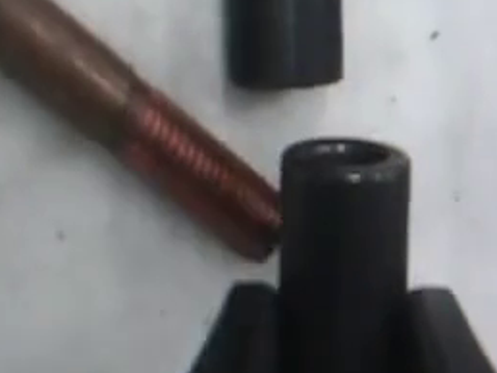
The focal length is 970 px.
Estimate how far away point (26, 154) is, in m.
0.150
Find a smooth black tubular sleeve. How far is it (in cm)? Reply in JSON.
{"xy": [340, 208], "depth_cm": 10.9}
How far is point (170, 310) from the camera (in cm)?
16.1
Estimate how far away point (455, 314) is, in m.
0.115
